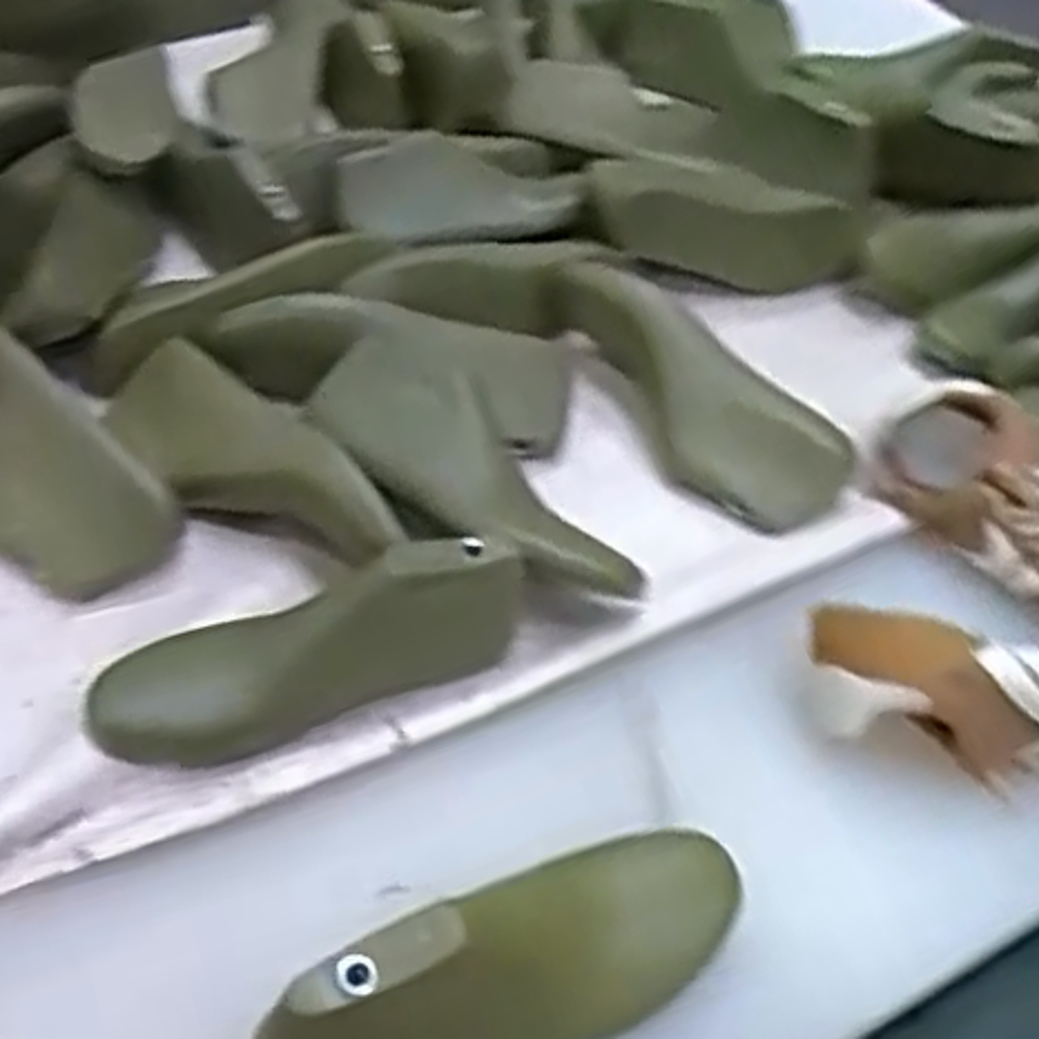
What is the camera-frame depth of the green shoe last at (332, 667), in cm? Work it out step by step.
Opposite edges: (88, 732), (525, 569)
Real size across the view ≈ 24.5 cm
Size in pixels = √((525 - 88)² + (732 - 569)²) = 466 px
Focal length ≈ 1310 px
Depth = focal length · real size / size in pixels = 1310 · 24.5 / 466 = 68.9 cm
